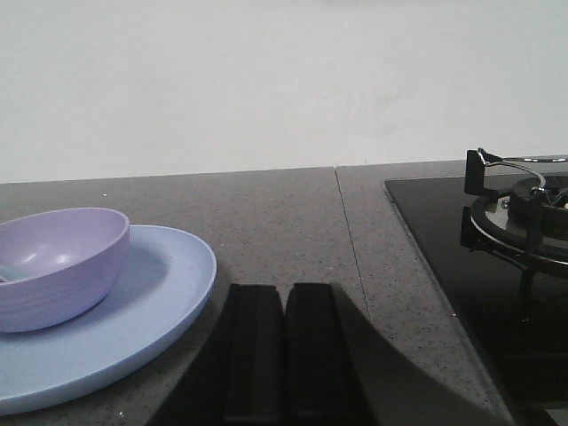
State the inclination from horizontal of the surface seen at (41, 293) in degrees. About 78 deg.
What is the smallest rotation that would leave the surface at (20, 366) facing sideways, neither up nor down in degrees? About 88 deg.
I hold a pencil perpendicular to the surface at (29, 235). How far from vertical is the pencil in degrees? About 67 deg.
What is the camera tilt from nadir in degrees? About 68 deg.
